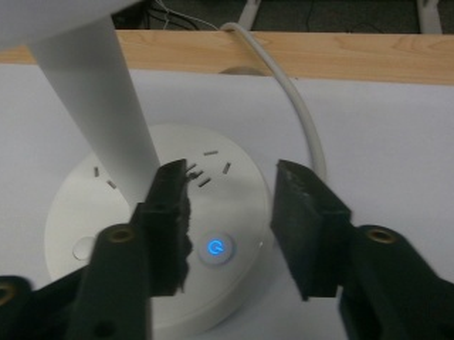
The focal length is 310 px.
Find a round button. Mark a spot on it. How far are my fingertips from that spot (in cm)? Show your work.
Where the fingertips would meet: pixel (225, 187), depth ≈ 11.2 cm
Round button: pixel (217, 244), depth ≈ 13.9 cm
Ahead = object depth − fingertip depth = 13.9 − 11.2 = 2.7 cm
Right of the fingertips ≈ -0.1 cm
Down from the fingertips ≈ 2.7 cm
Distance = √(ahead² + right² + down²) = √(2.7² + (-0.1)² + 2.7²) = 3.8 cm
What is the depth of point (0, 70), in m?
0.304
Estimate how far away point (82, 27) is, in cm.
7.5
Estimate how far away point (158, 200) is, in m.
0.077
